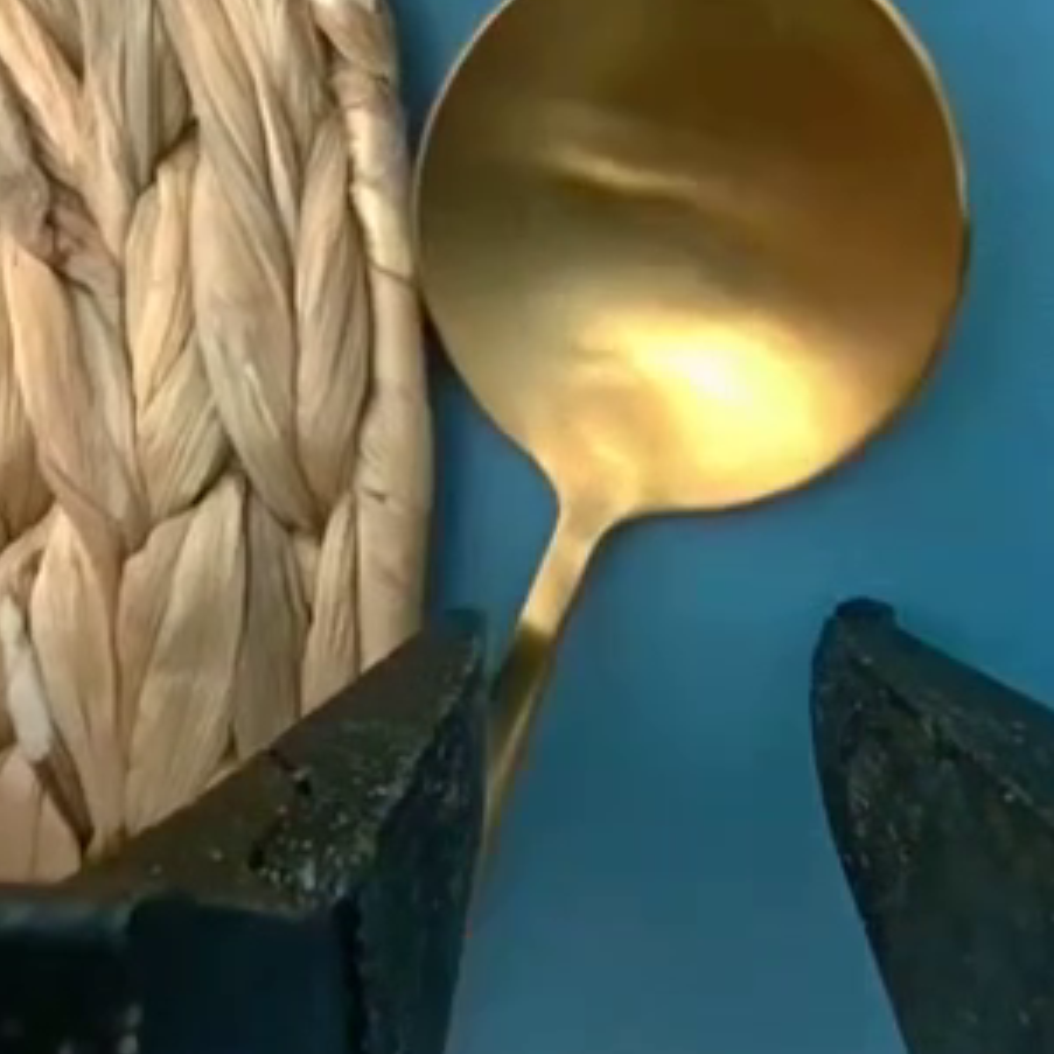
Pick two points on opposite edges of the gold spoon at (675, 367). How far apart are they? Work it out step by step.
True size ≈ 4.4 cm
Opposite edges: (475, 391), (941, 336)
Size in pixels = √((941 − 475)² + (391 − 336)²) = 469 px
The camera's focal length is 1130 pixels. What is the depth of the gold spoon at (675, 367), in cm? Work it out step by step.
Distance from the camera = focal length × true size / size in pixels = 1130 × 4.4 / 469 = 10.6 cm
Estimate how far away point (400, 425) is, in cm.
11.1
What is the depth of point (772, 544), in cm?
10.8
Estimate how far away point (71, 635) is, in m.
0.11
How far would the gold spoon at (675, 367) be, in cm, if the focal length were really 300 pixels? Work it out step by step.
Distance from the camera = focal length × true size / size in pixels = 300 × 4.4 / 469 = 2.8 cm
